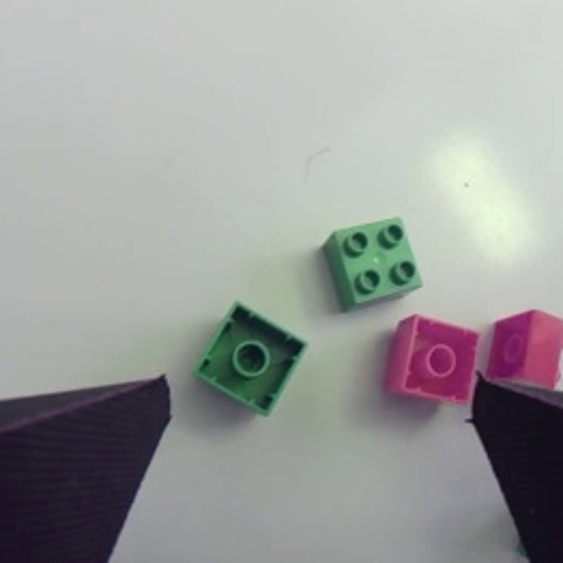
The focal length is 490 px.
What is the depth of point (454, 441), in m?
0.203
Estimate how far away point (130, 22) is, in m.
0.224
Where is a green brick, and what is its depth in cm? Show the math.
Pixel: (250, 357)
Edge pixels: (214, 338), (286, 379)
Size in the image = sqrt((286 - 214)^2 + (379 - 338)^2) = 83 px
Real size: about 3.2 cm
Depth = focal length * real size / size in the image = 490 * 3.2 / 83 = 18.9 cm
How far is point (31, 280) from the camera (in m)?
0.181
